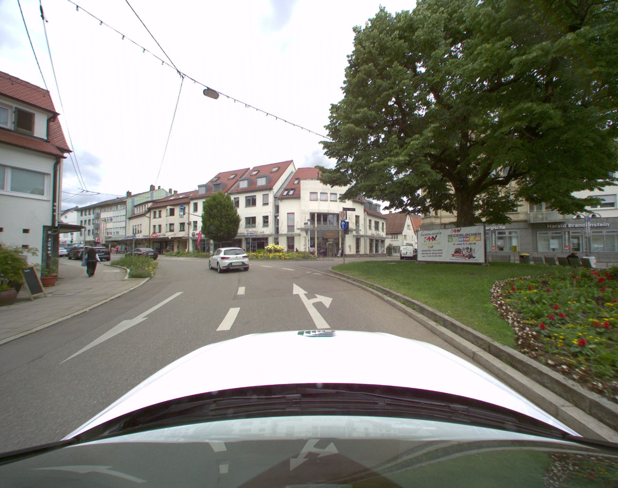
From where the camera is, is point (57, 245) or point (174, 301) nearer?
point (174, 301)

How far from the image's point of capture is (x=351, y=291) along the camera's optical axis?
727 centimetres

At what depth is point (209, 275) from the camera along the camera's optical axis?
1230cm

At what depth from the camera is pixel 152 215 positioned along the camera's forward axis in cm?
4599

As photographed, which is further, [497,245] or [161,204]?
[161,204]

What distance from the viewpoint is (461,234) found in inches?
462

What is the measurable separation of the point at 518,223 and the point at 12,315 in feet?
107

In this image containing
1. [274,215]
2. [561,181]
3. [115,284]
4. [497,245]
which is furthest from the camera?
[274,215]

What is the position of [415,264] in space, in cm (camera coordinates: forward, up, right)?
(1296, -120, 571)

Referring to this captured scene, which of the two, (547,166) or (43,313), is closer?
(43,313)

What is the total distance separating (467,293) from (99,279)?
629 inches

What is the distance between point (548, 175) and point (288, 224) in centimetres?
2720

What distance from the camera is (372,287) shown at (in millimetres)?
7341

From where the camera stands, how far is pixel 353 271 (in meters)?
11.0

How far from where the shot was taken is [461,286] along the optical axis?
6.28 metres

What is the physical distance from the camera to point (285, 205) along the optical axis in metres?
33.1

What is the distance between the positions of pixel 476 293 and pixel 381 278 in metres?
3.24

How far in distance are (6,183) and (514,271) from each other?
19.7 meters

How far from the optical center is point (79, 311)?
602 centimetres

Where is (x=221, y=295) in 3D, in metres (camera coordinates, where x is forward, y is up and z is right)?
(7.34, -1.66, -2.90)

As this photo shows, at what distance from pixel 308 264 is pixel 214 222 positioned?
17.0 m

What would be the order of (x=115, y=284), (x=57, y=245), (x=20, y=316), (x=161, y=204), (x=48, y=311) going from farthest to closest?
(x=161, y=204)
(x=57, y=245)
(x=115, y=284)
(x=48, y=311)
(x=20, y=316)

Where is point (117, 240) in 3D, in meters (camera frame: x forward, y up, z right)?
(51.19, 0.52, -43.28)
